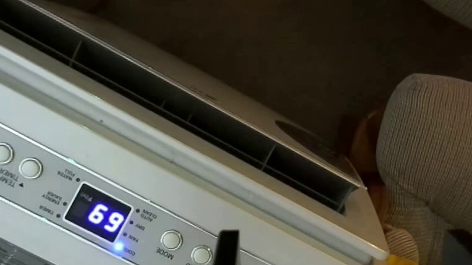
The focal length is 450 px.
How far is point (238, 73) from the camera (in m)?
1.039
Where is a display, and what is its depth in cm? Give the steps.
Pixel: (97, 213)
Opposite edges: (73, 200), (122, 225)
Apparent size = √((122 − 73)² + (225 − 200)²) = 55 px
Real size ≈ 4.0 cm
Distance = focal length × real size / apparent size = 450 × 4.0 / 55 = 32.7 cm
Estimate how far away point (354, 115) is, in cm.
106.1
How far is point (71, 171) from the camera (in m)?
0.332
